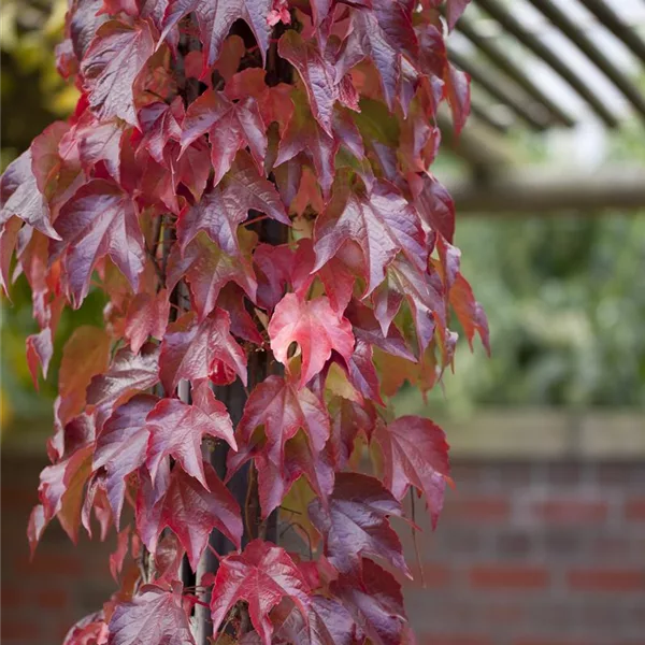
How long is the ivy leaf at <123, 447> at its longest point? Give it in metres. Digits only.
0.16
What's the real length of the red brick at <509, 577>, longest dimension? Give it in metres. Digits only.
0.21
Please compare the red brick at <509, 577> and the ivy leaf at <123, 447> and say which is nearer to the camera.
ivy leaf
